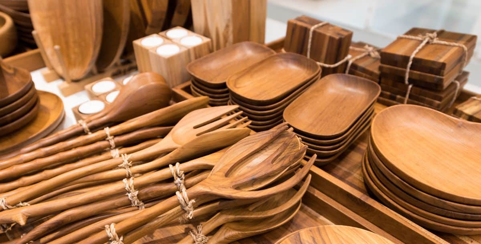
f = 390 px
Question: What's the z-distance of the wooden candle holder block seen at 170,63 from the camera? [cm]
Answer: Maybe 69.9 centimeters.

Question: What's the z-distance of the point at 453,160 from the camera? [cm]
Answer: Maybe 52.5 centimeters.

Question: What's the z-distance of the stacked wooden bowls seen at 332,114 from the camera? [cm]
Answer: Maybe 61.1 centimeters.

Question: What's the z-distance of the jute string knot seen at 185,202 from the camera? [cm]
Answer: Maybe 44.4 centimeters.

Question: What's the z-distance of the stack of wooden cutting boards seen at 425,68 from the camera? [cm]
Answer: Maybe 61.8 centimeters.

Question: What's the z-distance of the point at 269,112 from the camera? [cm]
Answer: Maybe 60.6 centimeters.

